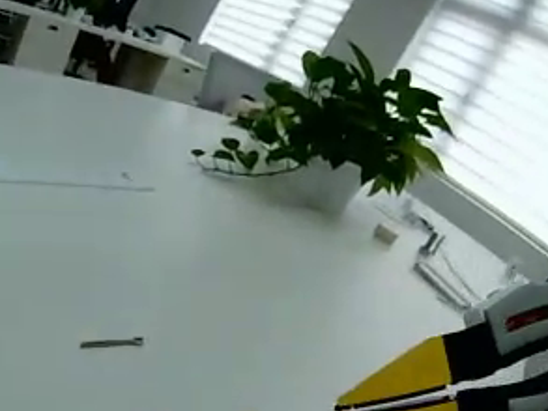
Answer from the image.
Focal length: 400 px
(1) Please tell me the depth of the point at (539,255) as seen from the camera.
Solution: 1.84 metres
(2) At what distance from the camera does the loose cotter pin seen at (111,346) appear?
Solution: 0.27 metres
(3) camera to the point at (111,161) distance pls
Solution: 0.57 metres
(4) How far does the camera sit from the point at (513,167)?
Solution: 2.02 metres
